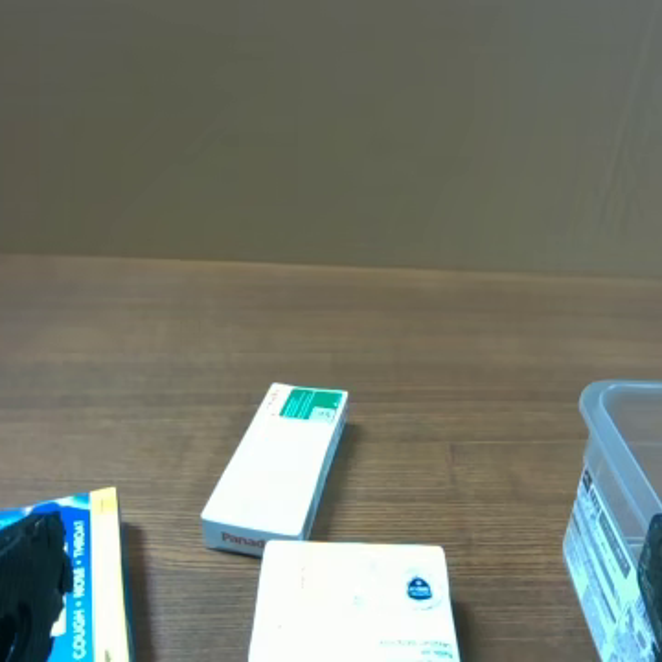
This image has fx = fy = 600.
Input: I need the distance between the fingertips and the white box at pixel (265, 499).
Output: roughly 0.216 m
